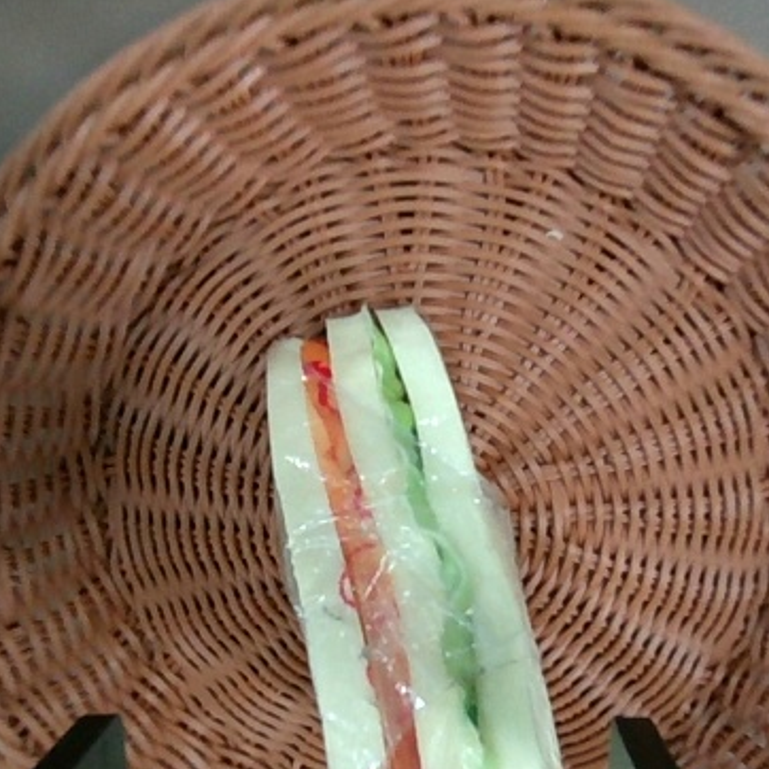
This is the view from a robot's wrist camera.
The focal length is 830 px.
Prompt: Poking the reddish-brown wicker basket at (748, 434) so it moves away from the image's vertical centre line: right or left side?
Response: left

Prompt: If the camera had to face the reddish-brown wicker basket at (748, 434) squarely, which way would it rotate, right or left?
Response: right

